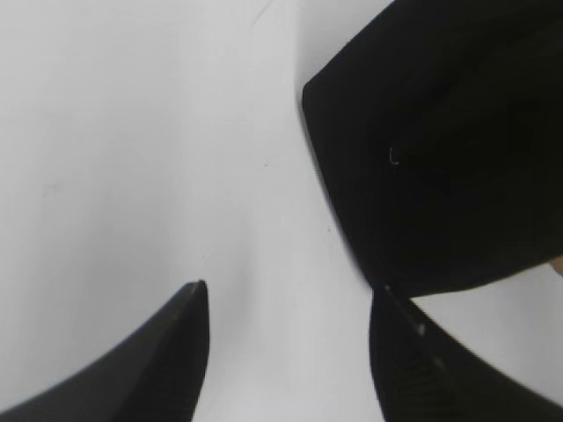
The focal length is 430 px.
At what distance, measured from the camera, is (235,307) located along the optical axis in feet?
0.862

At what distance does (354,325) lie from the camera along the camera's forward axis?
0.903 feet

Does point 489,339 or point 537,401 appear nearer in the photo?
point 537,401

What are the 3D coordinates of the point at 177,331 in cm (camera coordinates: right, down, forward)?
(-2.2, 2.8, 8.9)

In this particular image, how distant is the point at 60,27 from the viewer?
0.288 metres

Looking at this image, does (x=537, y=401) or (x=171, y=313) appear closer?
(x=537, y=401)

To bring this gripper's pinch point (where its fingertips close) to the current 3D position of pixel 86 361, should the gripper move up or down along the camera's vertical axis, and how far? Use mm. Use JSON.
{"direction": "down", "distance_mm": 59}

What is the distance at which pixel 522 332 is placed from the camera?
29.0 centimetres

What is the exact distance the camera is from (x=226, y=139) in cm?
28.8

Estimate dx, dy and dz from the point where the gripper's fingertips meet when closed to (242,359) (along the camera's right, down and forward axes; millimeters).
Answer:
(-27, 63, 136)

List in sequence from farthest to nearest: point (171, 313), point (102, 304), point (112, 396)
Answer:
point (102, 304), point (171, 313), point (112, 396)

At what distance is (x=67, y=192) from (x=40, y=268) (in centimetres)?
4.7

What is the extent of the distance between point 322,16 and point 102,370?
30.9 centimetres

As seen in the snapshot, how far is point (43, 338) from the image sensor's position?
9.52 inches

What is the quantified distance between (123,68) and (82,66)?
0.025 metres

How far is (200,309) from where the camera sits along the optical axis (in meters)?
0.106

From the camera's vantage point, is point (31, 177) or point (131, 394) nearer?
point (131, 394)

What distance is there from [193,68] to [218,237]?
0.119 metres

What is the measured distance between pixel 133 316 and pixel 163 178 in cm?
8.4

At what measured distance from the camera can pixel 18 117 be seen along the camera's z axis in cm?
26.8

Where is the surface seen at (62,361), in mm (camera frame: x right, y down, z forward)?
(-122, 90, 241)

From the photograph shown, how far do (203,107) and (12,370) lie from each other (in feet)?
0.620

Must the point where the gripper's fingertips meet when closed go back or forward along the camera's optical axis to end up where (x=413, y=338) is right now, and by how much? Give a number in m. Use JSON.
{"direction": "back", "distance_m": 0.032}

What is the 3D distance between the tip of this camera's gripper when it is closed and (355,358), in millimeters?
170

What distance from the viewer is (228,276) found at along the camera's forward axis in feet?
0.874

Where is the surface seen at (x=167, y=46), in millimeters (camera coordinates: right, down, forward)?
(-79, -104, 298)

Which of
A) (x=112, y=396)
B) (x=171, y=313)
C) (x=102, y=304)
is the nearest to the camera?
(x=112, y=396)
